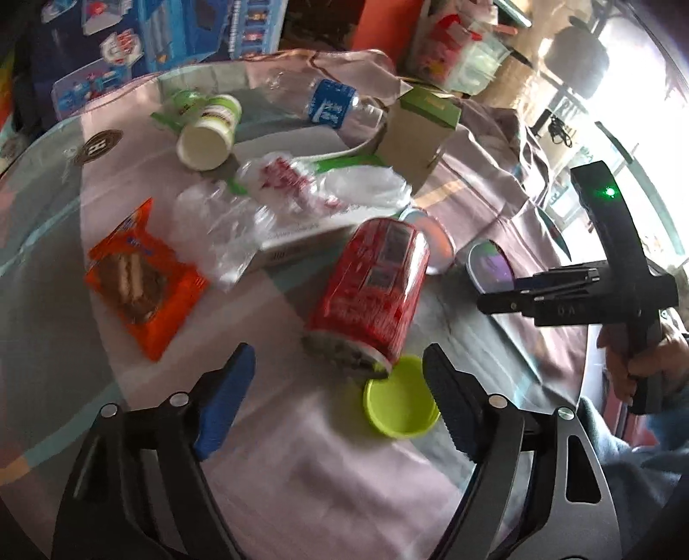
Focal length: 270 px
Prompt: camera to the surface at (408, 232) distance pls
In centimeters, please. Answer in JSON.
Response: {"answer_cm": 15.3}

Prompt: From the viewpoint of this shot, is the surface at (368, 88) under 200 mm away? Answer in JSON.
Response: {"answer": false}

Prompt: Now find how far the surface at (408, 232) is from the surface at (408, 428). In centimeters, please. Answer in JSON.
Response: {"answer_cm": 12.6}

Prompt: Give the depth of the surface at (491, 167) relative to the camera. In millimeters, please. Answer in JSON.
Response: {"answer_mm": 350}

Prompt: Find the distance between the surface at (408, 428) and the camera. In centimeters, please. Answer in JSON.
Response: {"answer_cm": 14.9}

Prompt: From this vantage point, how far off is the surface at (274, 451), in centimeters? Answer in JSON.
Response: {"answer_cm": 12.6}

